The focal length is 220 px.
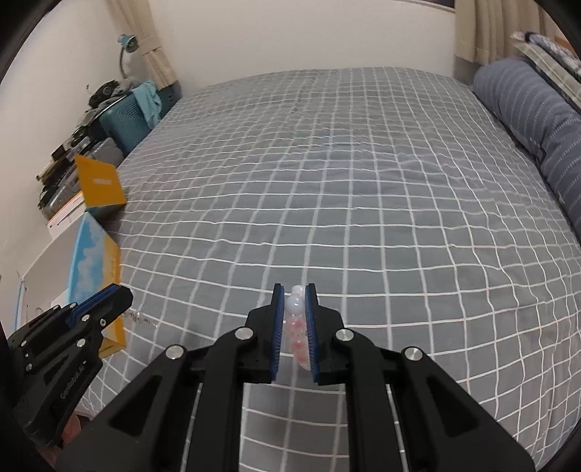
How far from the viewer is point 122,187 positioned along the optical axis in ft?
1.81

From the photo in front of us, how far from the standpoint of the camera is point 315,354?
0.07 meters

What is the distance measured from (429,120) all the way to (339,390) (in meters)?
0.71

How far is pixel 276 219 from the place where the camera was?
35.2 centimetres

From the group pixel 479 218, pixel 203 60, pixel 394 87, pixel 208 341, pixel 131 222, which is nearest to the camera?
pixel 208 341

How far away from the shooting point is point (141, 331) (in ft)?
0.81

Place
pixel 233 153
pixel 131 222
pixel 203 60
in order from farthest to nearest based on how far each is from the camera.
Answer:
1. pixel 203 60
2. pixel 233 153
3. pixel 131 222

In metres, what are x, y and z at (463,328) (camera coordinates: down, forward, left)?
(0.109, 0.195, -0.196)

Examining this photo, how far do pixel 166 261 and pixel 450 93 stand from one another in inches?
42.45

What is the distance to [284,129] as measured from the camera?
1.877 feet

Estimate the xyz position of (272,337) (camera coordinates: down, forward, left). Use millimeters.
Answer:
(39, 79, 10)

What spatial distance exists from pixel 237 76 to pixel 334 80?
1.698 ft

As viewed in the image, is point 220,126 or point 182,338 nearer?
point 182,338

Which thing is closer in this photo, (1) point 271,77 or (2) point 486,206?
(2) point 486,206

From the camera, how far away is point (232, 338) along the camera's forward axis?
2.90 inches

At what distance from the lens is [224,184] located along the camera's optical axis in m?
0.44

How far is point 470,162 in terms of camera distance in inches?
15.43

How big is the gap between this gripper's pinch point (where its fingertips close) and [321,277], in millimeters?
144

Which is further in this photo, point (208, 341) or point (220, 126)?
point (220, 126)

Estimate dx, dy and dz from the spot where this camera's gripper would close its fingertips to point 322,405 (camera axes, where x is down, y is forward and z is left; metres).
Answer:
(0.136, 0.051, -0.025)

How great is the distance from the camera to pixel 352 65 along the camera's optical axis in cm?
78.8

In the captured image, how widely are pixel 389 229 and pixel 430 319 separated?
0.14 metres

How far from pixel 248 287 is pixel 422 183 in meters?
0.35

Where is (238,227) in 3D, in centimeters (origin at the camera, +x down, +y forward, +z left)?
(-1.5, 35.0, 9.6)

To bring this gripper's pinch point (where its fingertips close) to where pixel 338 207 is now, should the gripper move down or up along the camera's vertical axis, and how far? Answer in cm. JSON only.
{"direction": "up", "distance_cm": 8.3}

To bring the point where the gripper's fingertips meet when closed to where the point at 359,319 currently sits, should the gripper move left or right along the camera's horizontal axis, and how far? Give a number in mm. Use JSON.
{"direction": "right", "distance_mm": 67}

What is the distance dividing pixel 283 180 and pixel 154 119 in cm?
94.6
